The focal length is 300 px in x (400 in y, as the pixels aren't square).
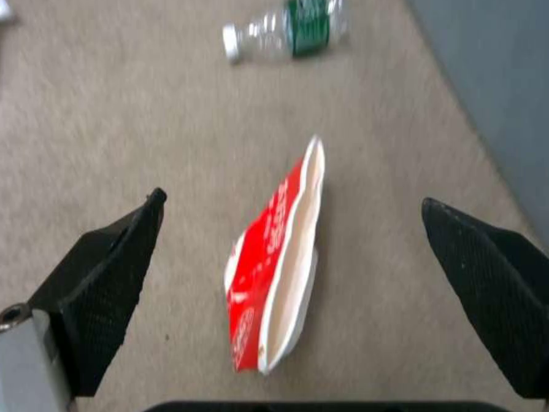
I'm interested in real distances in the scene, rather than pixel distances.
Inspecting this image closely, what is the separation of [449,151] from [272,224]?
22.5 centimetres

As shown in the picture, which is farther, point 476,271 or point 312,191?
point 312,191

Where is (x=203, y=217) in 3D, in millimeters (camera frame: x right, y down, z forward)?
(-69, 8, 296)

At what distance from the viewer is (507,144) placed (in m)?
0.32

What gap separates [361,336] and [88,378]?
0.21 metres

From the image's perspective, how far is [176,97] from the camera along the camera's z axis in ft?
1.24

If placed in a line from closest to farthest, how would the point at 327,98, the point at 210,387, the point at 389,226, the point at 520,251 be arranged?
1. the point at 520,251
2. the point at 210,387
3. the point at 389,226
4. the point at 327,98

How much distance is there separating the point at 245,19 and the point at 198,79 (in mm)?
124

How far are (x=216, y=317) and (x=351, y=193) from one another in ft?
0.53

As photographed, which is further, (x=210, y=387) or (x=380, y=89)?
(x=380, y=89)

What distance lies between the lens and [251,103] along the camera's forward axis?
373 millimetres

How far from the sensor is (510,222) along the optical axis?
0.30 metres

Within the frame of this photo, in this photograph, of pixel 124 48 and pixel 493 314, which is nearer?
pixel 493 314

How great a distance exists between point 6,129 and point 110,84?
0.12 m

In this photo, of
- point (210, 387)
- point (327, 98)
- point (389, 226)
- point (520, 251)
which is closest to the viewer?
point (520, 251)

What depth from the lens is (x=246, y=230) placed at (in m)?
0.28

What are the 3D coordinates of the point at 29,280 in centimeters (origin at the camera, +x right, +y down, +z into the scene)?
(-21.7, 4.9, 26.2)

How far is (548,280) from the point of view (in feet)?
0.25

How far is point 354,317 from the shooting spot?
0.25 metres

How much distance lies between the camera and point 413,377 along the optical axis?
23.0cm

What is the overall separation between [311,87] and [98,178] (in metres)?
0.26

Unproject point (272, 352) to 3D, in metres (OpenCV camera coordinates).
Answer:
(-0.001, 0.068, 0.186)

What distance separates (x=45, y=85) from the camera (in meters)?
0.39
